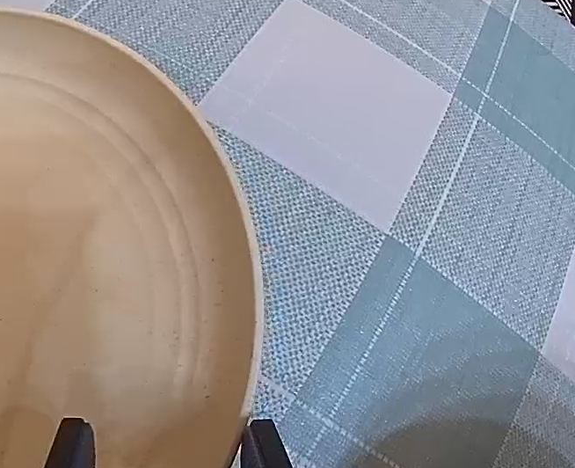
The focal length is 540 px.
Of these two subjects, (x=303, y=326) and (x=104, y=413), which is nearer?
(x=104, y=413)

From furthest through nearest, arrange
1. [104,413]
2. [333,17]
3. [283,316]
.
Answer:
[333,17] > [283,316] > [104,413]

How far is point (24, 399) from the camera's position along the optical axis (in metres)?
0.140

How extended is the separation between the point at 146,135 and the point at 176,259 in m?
0.040

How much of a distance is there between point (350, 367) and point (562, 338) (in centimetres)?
10.2

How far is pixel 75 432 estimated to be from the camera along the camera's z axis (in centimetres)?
9.4

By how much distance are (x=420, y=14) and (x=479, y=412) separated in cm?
17.9

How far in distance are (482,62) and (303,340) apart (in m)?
0.164

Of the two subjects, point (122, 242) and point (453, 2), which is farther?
point (453, 2)

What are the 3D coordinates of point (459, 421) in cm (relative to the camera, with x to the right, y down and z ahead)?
(6.6, 6.6, 18.5)

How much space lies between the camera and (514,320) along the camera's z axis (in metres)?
0.205

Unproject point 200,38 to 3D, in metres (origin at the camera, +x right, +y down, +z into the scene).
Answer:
(-0.032, -0.080, 0.208)

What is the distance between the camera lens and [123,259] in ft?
0.519

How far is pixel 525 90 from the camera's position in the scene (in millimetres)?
247

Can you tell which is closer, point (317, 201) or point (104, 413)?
point (104, 413)

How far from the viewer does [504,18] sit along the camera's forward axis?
261 millimetres

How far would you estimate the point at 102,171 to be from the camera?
16.3 cm

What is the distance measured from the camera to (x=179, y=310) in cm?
15.4

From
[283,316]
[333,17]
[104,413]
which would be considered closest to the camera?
[104,413]

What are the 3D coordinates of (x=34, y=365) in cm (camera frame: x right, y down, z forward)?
(-7.5, 3.9, 14.5)

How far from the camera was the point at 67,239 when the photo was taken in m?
0.158

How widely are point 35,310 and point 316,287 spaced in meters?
0.094
